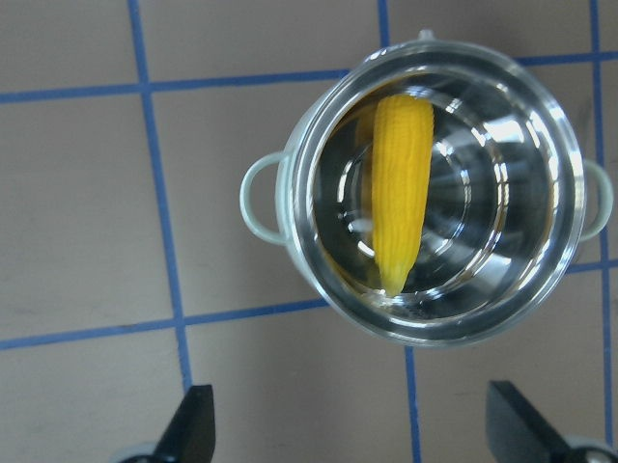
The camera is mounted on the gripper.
How much extra depth does the spot at pixel (371,122) have over the spot at pixel (368,299) in cm? Round it. Answer in JSON.
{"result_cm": 6}

Which is further off, the spot at pixel (508,411) or the spot at pixel (450,183)? Answer in JSON.
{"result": "spot at pixel (450,183)"}

Is the spot at pixel (298,173) farther from the camera than the spot at pixel (223,402)? Answer in JSON.
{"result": false}

Tell me the distance between the spot at pixel (368,299) and the spot at pixel (298,173). Measure in cm. Round it. Answer in JSON.
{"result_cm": 12}

What's the camera's distance to the spot at pixel (163,394) in cm? Round it. Answer in JSON.
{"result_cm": 47}

How far is the spot at pixel (163,394) from the spot at pixel (371,122) in cm? Round it. Answer in JSON.
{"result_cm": 35}

